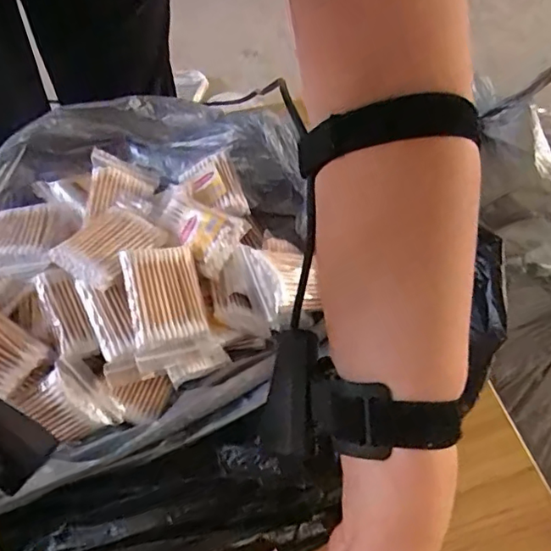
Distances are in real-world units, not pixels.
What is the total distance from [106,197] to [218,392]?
0.641 ft

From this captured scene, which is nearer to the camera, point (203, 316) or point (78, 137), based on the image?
point (203, 316)

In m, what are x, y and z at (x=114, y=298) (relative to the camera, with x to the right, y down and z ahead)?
(-0.122, 0.018, 0.424)

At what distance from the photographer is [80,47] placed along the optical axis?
0.64 m

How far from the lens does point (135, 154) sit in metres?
0.58

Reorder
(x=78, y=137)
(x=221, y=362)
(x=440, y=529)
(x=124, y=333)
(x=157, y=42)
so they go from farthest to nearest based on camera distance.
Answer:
(x=157, y=42) > (x=78, y=137) > (x=221, y=362) > (x=124, y=333) > (x=440, y=529)

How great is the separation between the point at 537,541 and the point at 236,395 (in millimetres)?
253

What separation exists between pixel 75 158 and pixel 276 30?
1171 millimetres

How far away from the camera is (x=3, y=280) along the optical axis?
45.8cm

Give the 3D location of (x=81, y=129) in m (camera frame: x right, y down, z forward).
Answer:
(-0.194, -0.147, 0.562)

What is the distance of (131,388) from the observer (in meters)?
0.43

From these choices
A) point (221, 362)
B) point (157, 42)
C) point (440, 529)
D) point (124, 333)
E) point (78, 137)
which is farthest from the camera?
point (157, 42)

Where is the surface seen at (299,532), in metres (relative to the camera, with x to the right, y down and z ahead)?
(0.016, 0.166, 0.362)

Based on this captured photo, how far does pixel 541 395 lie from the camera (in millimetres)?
618

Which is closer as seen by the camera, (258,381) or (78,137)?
(258,381)

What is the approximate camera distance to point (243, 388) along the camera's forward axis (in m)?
0.44

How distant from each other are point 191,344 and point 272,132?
0.711 ft

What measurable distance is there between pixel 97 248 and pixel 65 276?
0.114ft

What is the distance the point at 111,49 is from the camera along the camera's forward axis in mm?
645

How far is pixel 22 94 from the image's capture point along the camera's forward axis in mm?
649

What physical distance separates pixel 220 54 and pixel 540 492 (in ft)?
4.90

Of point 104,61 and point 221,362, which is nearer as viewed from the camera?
point 221,362

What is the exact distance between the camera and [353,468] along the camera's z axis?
0.923 feet
